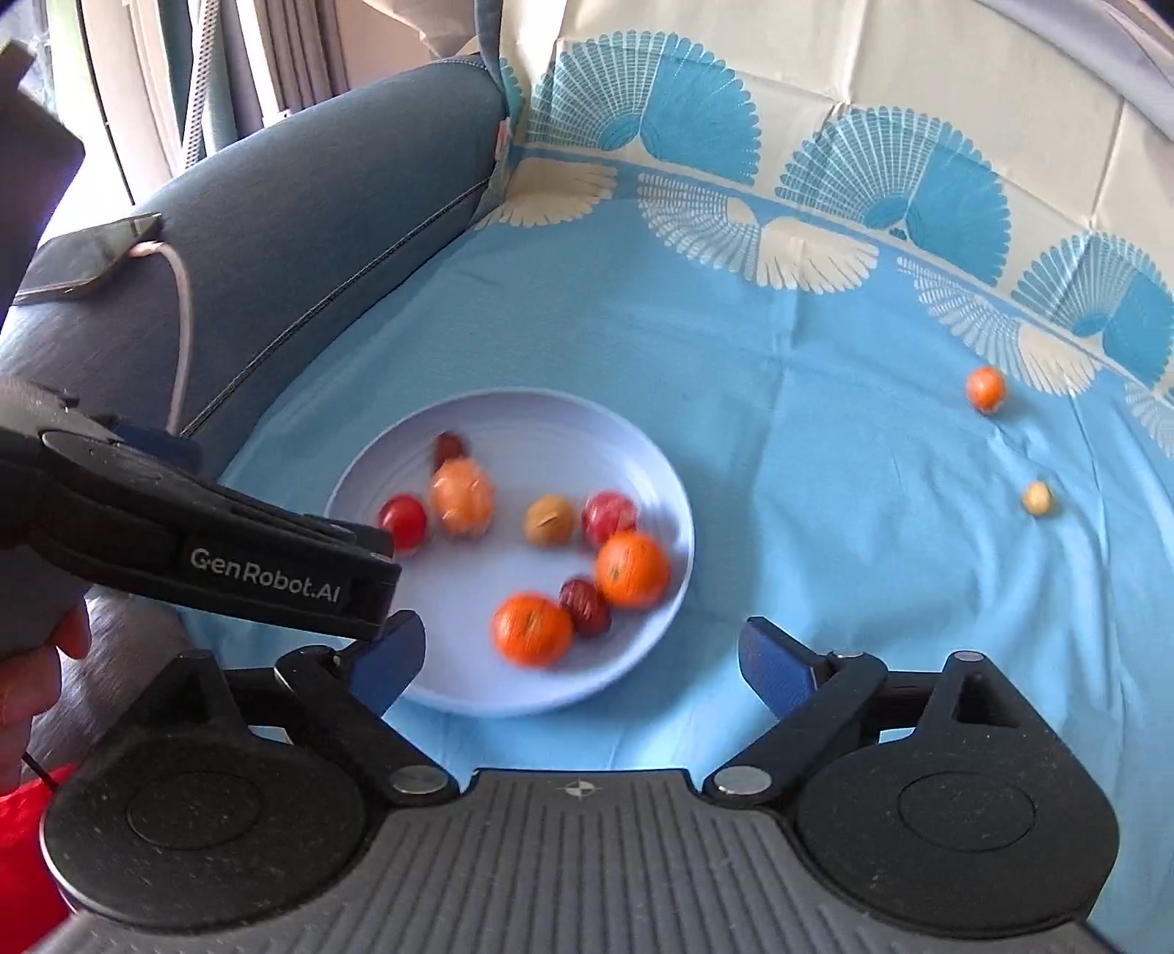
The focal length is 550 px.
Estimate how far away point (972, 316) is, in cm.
44.6
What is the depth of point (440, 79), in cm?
46.6
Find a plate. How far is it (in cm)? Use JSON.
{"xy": [540, 442], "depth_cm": 33.1}
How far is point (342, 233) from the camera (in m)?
0.377
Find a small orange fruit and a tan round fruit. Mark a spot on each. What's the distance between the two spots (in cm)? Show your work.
Small orange fruit: pixel (633, 571), depth ≈ 25.8 cm
Tan round fruit: pixel (552, 518), depth ≈ 28.9 cm
Offset across the image ≈ 4.6 cm
Depth offset = 28.9 - 25.8 = 3.1 cm
Distance = √(offset across the image² + depth offset²) = √(4.6² + 3.1²) = 5.5 cm
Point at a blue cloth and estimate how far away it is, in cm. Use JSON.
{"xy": [858, 511], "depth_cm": 31.6}
